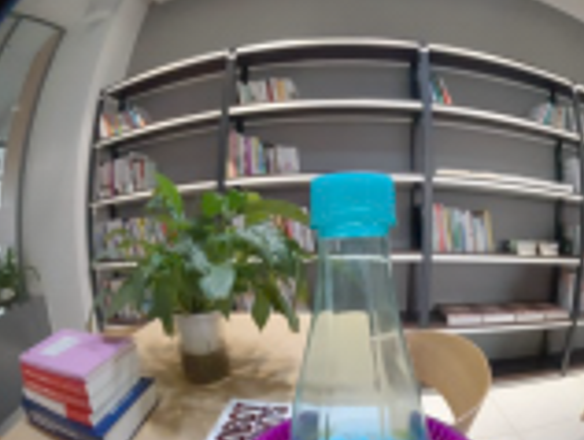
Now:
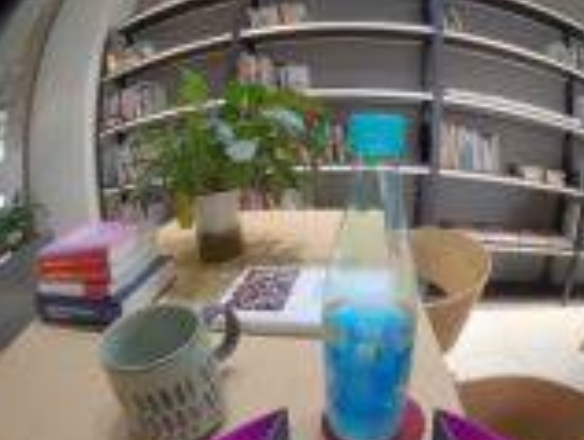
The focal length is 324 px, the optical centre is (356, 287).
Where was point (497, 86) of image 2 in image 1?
[486, 160]
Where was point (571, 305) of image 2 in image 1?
[570, 373]
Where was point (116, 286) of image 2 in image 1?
[97, 416]
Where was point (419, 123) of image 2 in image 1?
[411, 206]
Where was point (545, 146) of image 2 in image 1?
[536, 215]
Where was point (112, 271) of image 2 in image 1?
[92, 402]
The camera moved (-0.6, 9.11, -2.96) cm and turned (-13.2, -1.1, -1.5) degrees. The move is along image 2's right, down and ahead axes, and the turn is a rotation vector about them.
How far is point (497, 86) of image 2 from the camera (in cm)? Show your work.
Match in image 1: (486, 160)
Lens distortion: too large to triangulate
Depth ≈ 160.5 cm
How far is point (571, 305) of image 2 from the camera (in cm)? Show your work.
Match in image 1: (570, 373)
Lens distortion: too large to triangulate
Depth ≈ 197.3 cm
